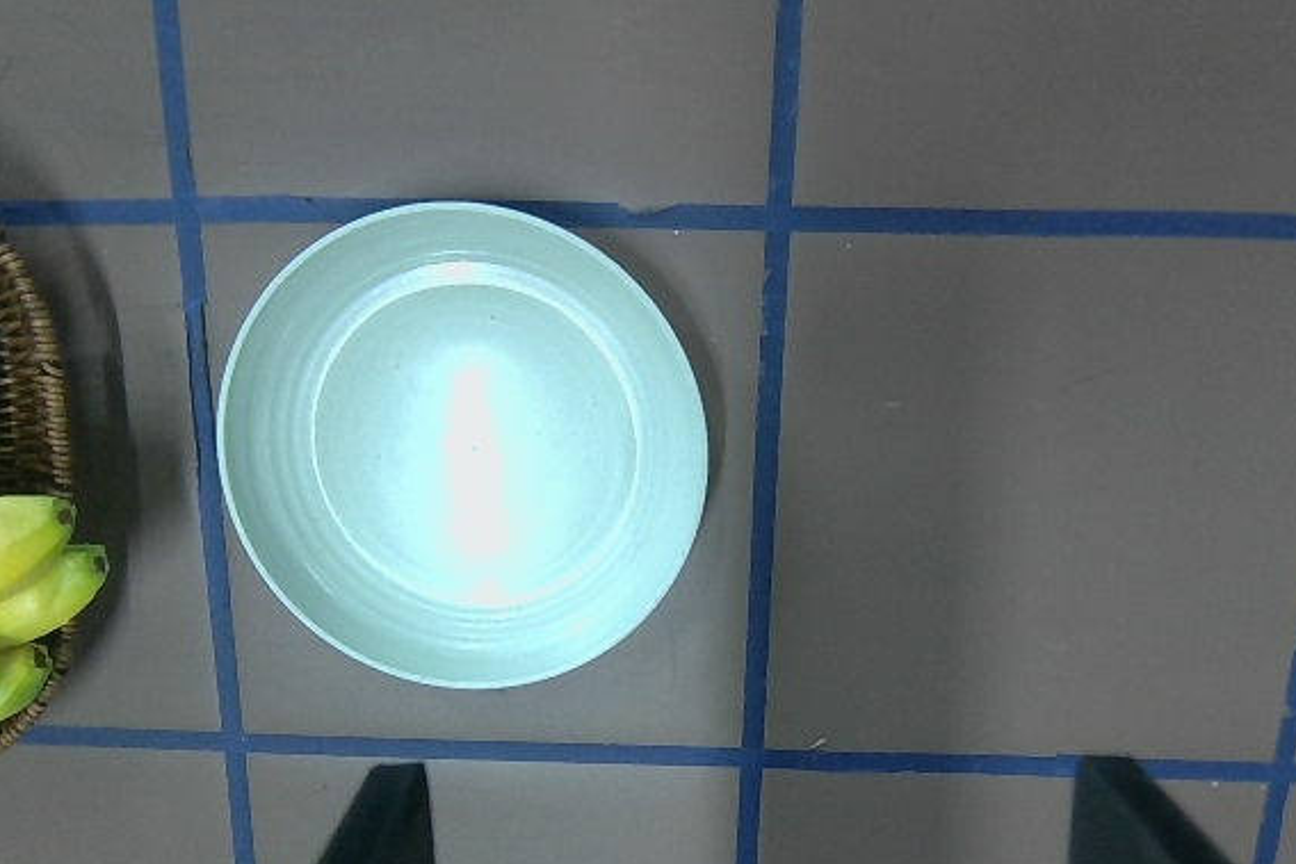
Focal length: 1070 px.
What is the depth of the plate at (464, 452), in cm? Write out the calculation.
Actual size ~ 19.6 cm
Edges: (220, 445), (706, 445)
Apparent size = 706 - 220 = 486 px
Depth = focal length * actual size / apparent size = 1070 * 19.6 / 486 = 43.2 cm
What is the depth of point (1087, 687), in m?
0.47
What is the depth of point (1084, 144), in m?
0.41
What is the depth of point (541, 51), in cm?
40.9
